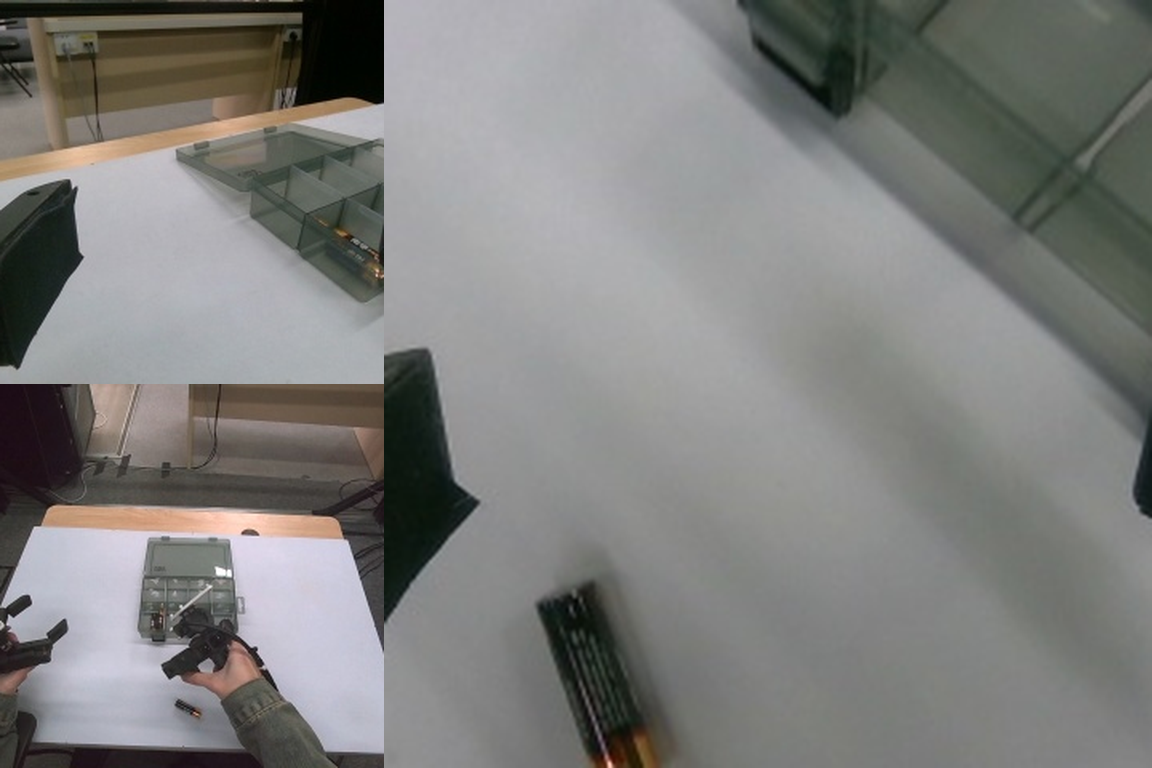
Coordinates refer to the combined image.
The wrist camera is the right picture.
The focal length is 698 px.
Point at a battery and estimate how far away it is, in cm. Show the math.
Pixel: (602, 676)
Opposite edges: (567, 695), (624, 673)
Size in the image = √((624 - 567)² + (695 - 673)²) = 61 px
True size ≈ 1.3 cm
Depth = focal length × true size / size in the image = 698 × 1.3 / 61 = 14.9 cm
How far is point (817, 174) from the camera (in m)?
0.161
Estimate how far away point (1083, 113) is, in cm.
15.4
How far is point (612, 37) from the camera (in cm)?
16.8
